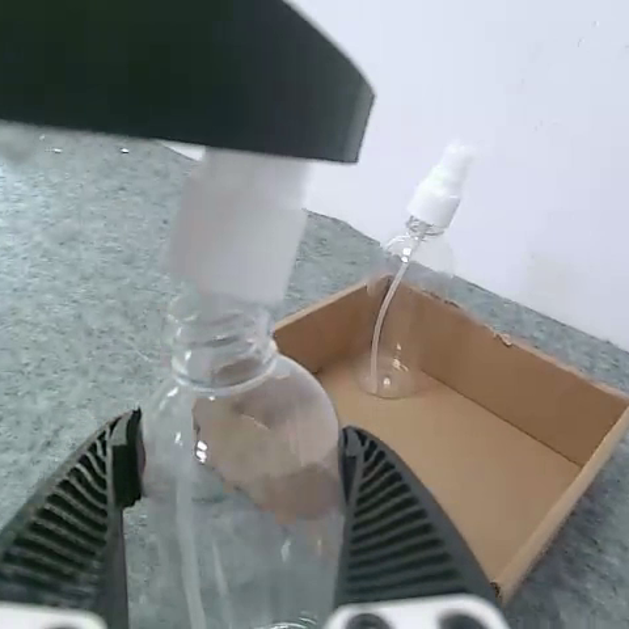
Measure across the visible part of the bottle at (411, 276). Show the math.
Actual size: about 13.1 cm
Opposite edges: (381, 395), (441, 158)
Size in pixels = sqrt((441 - 381)^2 + (395 - 158)^2) = 244 px
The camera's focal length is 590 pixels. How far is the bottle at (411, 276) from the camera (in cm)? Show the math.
Distance from the camera = focal length * actual size / size in pixels = 590 * 13.1 / 244 = 31.7 cm
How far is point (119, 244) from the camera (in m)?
0.408
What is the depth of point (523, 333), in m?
0.433
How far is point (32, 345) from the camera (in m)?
0.320
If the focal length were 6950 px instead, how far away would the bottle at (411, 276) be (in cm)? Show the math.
Distance from the camera = focal length * actual size / size in pixels = 6950 * 13.1 / 244 = 373.1 cm
